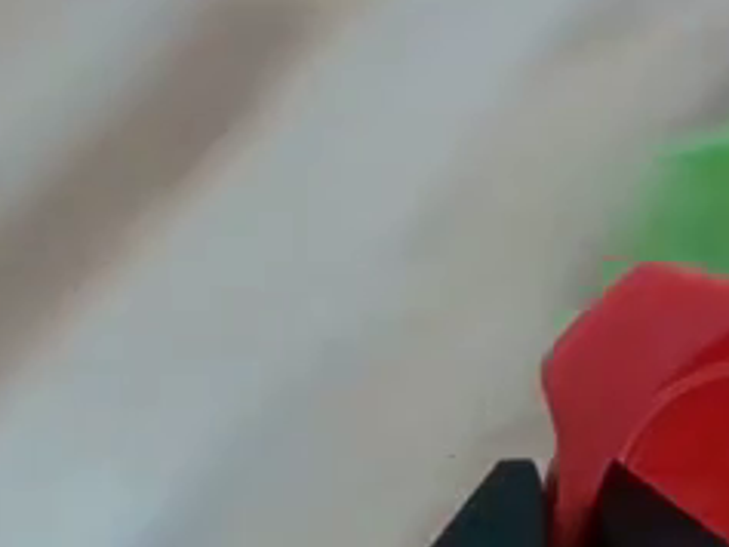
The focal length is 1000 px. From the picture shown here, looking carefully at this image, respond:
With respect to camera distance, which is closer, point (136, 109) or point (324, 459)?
point (324, 459)

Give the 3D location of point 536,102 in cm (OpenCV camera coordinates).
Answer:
(4.7, -4.6, 26.9)

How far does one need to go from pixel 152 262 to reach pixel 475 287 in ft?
0.25

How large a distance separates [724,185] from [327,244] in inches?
4.02

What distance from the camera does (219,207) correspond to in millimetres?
244

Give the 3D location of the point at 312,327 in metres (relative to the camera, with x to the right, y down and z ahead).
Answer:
(-0.012, 0.013, 0.237)

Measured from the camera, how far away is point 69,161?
243 millimetres

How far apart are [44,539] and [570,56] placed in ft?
0.59

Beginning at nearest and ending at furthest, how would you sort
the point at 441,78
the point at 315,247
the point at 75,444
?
the point at 75,444 → the point at 315,247 → the point at 441,78

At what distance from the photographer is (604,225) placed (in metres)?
0.26

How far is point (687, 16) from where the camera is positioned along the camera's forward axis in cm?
28.8

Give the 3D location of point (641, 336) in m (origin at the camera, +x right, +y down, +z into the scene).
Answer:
(0.031, 0.007, 0.110)

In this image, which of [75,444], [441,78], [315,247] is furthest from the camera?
[441,78]

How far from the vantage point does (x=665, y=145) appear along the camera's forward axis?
0.27 metres

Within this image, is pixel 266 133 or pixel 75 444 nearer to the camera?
pixel 75 444

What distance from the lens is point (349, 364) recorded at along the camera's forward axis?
23.5 cm

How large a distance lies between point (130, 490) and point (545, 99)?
0.15 m

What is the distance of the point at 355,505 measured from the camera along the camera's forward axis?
223mm

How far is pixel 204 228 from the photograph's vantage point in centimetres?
24.2

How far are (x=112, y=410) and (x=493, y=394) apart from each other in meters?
0.09

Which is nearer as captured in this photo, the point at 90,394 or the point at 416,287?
the point at 90,394

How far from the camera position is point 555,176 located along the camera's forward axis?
0.859ft
